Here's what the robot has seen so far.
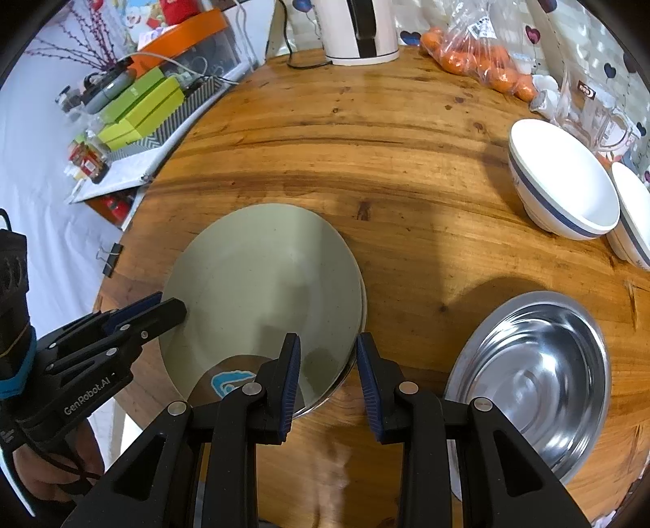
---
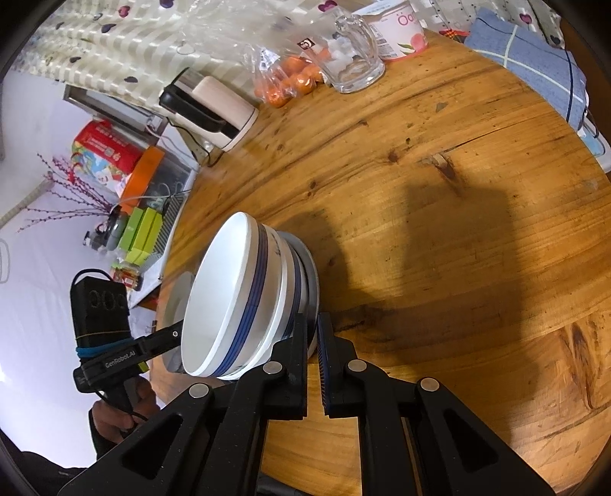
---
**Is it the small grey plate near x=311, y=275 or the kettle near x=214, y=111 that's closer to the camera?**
small grey plate

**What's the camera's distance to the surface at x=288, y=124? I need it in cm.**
35.0

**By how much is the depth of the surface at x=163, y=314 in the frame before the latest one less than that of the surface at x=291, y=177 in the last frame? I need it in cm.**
13.3

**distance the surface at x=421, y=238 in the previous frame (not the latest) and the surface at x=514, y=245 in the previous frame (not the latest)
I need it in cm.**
7.9

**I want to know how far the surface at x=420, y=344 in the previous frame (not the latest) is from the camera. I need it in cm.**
14.5

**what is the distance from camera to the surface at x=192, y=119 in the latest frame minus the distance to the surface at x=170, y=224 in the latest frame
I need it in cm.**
-28.4

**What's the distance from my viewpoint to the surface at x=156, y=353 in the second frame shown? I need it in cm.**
15.6

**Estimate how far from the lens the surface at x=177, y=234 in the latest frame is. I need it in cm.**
57.2

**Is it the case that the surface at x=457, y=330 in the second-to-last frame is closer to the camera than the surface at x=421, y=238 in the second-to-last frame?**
yes

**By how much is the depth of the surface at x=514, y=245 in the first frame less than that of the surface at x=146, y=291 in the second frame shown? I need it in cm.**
55.9

